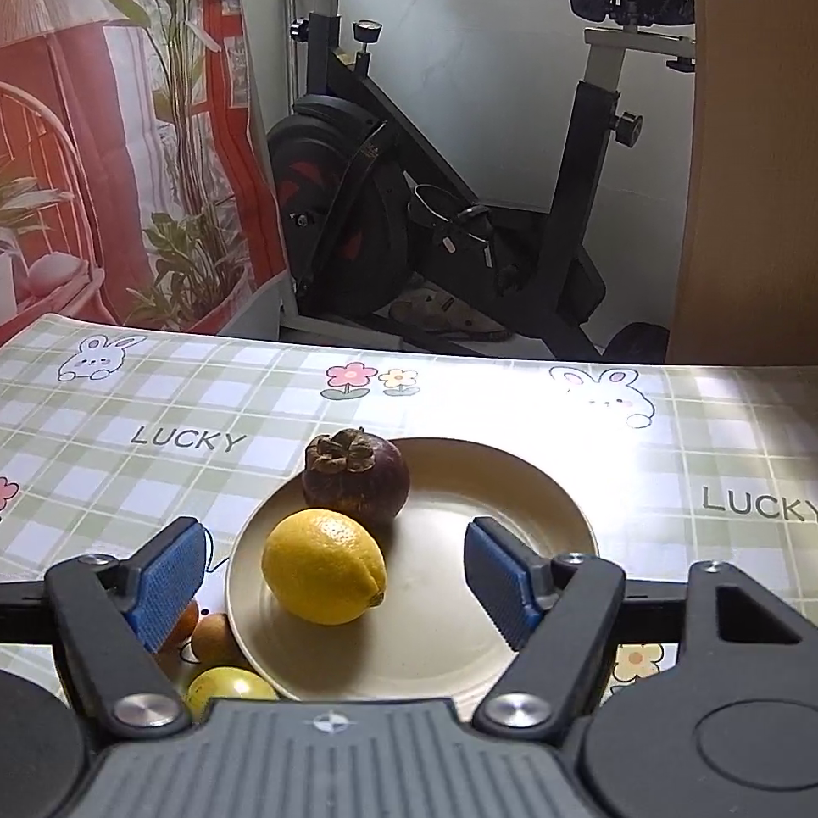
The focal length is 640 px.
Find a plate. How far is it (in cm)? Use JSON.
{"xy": [427, 642], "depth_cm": 28.5}
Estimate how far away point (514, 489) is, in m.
0.34
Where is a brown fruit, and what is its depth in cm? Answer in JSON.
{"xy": [215, 645], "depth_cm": 28.2}
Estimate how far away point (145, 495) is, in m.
0.41
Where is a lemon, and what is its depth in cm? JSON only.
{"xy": [324, 569], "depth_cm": 28.0}
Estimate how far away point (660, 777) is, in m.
0.04
